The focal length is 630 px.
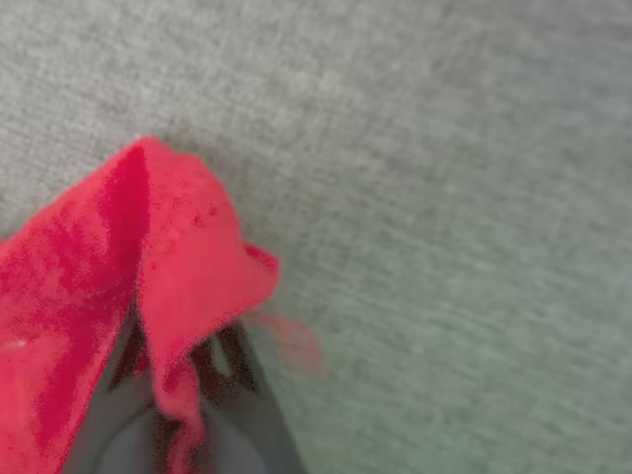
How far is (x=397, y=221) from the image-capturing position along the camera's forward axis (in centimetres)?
9.7

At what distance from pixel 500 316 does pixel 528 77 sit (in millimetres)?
34

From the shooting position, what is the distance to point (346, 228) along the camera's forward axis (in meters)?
0.096

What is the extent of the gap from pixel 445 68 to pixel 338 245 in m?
0.029

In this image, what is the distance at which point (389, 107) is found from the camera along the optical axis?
0.316 ft

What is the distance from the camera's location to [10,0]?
3.57 inches

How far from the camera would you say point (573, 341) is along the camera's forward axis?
10.0 centimetres

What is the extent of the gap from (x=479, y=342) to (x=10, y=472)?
0.244 feet

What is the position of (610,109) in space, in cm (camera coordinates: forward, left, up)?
(9.9, -4.0, 1.8)

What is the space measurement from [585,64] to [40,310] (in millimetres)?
86

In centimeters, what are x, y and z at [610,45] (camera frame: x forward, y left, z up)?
(9.9, -4.0, 2.7)

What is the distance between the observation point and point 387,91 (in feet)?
0.315

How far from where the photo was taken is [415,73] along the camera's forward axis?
0.316ft

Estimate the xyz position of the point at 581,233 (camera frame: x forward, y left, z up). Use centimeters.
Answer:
(9.9, -3.7, 0.0)

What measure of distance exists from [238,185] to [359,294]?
24mm

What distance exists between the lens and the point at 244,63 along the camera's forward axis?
94 millimetres

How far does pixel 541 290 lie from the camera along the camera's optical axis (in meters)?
0.099

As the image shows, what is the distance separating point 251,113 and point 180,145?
0.038ft
